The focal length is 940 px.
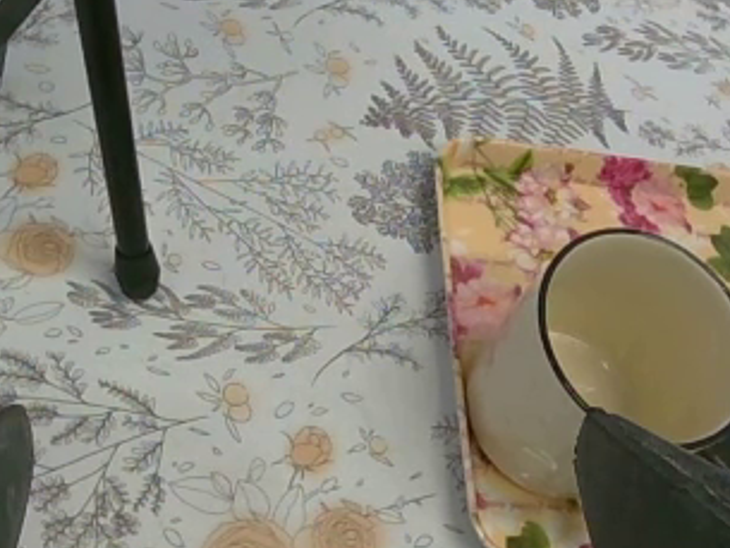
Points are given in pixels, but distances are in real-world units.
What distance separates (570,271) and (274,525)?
154 mm

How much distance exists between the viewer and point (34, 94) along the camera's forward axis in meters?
0.432

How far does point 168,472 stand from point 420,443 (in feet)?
0.355

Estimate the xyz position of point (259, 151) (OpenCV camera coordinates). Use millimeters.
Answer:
(-51, -58, 454)

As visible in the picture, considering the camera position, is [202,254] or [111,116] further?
[202,254]

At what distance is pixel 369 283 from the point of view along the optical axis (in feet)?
1.427

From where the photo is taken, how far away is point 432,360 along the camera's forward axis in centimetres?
42.5

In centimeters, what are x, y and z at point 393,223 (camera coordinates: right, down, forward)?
(1.3, -2.4, 45.6)

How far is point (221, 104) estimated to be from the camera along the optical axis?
1.513ft

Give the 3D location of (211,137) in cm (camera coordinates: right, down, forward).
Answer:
(-7.4, -6.5, 45.0)

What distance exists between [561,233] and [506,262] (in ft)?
0.126

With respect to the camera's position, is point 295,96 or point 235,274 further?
point 295,96

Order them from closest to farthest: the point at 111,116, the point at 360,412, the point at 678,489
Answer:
the point at 678,489 → the point at 111,116 → the point at 360,412

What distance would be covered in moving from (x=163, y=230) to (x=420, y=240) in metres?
0.122

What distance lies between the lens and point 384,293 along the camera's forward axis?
17.12 inches

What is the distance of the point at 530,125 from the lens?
1.686ft

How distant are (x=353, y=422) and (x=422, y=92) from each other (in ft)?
0.635

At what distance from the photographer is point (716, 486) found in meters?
0.108

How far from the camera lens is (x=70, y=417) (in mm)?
364

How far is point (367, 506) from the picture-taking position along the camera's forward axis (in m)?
0.382

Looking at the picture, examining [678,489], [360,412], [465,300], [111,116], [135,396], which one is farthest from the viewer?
[465,300]

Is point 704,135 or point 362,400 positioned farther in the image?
point 704,135

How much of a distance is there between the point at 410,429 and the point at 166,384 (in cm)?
10.6
